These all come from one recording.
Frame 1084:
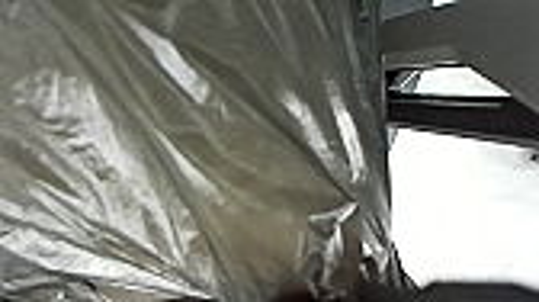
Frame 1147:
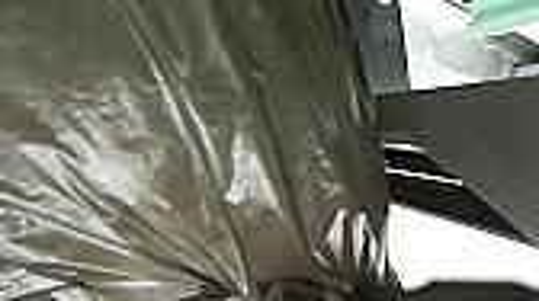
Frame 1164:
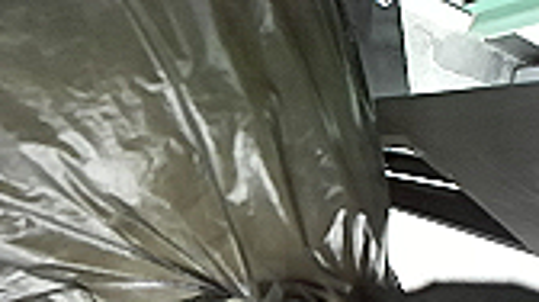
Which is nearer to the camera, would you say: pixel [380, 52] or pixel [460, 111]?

Pixel [460, 111]

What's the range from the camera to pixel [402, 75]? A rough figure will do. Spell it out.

Six hundred two millimetres

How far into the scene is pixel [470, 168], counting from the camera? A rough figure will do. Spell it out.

One hundred twenty-seven millimetres

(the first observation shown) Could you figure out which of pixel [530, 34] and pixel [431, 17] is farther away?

Pixel [431, 17]

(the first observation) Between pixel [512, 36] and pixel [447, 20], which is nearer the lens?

Pixel [512, 36]

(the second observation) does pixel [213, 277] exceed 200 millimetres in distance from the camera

No

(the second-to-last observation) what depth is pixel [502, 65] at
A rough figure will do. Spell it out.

One thousand one hundred ninety-one millimetres

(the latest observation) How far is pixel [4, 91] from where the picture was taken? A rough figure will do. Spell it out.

One hundred three millimetres

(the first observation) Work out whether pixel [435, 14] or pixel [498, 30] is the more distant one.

Pixel [435, 14]

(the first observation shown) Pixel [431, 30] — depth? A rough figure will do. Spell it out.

One hundred sixty-three millimetres

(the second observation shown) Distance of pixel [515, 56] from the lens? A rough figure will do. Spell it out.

One thousand one hundred fifty-three millimetres

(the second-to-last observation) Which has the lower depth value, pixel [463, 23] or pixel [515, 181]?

Pixel [515, 181]

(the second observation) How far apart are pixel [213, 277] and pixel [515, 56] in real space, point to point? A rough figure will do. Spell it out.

One thousand four hundred ninety millimetres

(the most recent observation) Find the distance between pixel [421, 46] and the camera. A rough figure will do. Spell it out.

Nine hundred ninety-four millimetres

